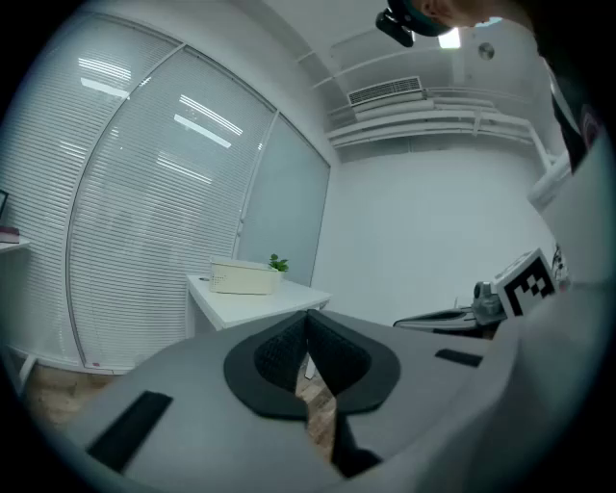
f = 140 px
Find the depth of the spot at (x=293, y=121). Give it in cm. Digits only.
134
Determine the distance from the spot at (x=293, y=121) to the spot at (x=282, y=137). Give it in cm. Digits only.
29
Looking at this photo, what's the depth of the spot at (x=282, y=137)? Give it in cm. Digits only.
129
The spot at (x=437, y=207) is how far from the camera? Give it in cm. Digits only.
137
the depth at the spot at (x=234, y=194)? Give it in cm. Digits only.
99
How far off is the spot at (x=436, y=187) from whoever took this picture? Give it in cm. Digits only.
140
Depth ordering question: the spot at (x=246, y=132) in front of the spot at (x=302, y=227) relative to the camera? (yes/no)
Yes.
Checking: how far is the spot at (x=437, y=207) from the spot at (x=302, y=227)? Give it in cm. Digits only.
166
